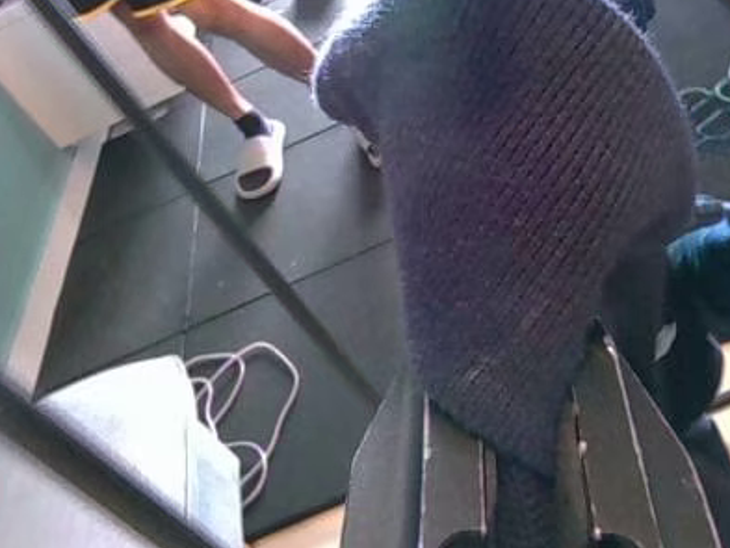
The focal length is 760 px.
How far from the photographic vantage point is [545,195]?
7.5 centimetres

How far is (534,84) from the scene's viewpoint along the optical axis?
0.07m

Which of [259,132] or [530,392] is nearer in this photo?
[530,392]

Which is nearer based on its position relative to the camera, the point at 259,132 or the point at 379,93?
the point at 379,93

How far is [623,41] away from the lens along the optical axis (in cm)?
7.4

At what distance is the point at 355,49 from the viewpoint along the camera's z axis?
0.273 feet

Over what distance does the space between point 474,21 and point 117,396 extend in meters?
0.85

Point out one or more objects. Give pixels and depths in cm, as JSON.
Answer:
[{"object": "dark knit garment", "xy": [509, 244], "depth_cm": 7.7}]

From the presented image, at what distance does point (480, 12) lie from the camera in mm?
74

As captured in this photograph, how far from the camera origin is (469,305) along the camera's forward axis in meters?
0.08

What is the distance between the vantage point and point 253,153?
63.15 inches

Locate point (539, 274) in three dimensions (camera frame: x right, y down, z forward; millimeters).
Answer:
(18, 0, 76)

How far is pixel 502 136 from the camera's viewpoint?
2.98 inches

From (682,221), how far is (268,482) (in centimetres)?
110.1

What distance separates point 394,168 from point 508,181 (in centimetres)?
1.4

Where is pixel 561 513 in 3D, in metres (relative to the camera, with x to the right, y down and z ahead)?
(0.019, 0.023, 0.075)
